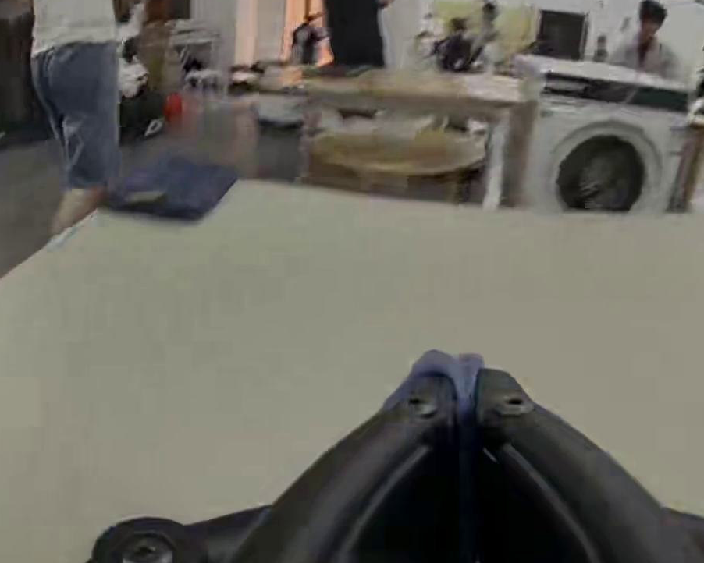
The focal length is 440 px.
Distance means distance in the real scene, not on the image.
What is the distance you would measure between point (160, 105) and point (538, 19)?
6.703m

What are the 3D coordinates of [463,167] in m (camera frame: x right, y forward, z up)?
(0.431, 1.657, 0.445)

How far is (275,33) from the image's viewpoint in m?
5.850

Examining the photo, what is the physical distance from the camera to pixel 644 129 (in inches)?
48.89

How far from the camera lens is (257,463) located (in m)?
0.447

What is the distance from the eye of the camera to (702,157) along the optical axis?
129.9cm

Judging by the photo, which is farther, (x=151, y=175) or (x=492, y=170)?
(x=492, y=170)

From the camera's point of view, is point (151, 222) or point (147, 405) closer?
point (147, 405)

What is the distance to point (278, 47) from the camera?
5.959 meters

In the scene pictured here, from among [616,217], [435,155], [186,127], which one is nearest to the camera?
[616,217]

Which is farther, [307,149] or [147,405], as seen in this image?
[307,149]

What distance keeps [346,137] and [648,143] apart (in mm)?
1306

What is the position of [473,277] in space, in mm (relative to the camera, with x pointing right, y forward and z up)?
(203, 736, 3)

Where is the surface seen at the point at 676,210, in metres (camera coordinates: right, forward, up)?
(1.258, 1.404, 0.227)

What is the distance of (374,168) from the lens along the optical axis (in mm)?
1646

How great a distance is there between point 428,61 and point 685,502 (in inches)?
111.29

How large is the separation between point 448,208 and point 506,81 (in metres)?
1.074

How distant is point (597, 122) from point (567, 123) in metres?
0.111

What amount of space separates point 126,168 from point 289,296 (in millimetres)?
2868

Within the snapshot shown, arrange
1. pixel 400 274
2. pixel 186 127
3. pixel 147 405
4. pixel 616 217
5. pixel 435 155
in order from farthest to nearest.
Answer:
pixel 186 127
pixel 435 155
pixel 616 217
pixel 400 274
pixel 147 405

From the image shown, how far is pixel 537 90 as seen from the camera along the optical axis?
4.218ft

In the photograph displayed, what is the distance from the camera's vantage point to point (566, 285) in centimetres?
70.3

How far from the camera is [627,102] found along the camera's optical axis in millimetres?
1207
